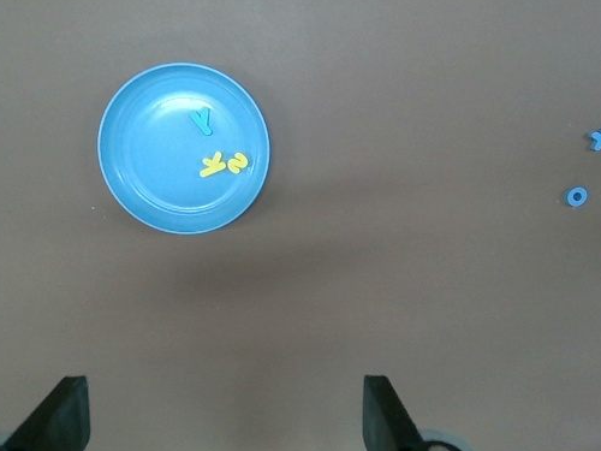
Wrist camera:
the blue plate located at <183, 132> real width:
197mm
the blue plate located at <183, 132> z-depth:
550mm
